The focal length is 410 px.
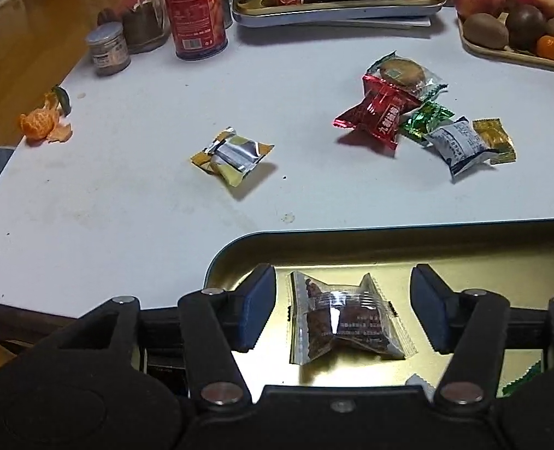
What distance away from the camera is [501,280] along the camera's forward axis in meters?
0.261

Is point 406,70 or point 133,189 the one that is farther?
point 406,70

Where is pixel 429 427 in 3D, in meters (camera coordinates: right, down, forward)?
(0.022, 0.032, 0.054)

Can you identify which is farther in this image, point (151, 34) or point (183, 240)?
point (151, 34)

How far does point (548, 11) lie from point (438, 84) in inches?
9.96

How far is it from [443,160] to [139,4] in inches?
17.85

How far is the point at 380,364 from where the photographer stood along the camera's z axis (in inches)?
9.62

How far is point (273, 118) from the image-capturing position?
408 mm

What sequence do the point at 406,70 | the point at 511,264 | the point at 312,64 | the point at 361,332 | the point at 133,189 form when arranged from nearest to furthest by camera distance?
1. the point at 361,332
2. the point at 511,264
3. the point at 133,189
4. the point at 406,70
5. the point at 312,64

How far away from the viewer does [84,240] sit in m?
0.338

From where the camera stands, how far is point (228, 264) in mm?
279

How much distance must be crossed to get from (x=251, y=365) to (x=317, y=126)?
240 millimetres

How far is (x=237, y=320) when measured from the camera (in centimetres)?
10.6

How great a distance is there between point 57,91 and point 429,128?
1.454 feet

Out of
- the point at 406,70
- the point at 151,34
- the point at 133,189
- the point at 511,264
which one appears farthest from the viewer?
the point at 151,34

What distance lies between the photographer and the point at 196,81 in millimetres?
470

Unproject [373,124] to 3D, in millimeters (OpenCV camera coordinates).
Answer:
(86, -90, 350)

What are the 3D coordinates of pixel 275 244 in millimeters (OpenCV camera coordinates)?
(-1, 13, 283)

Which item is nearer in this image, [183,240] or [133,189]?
[183,240]

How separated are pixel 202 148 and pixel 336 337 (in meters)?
0.238

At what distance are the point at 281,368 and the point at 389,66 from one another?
33.0cm

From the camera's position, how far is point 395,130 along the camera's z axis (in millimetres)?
352

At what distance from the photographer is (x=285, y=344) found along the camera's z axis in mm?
262
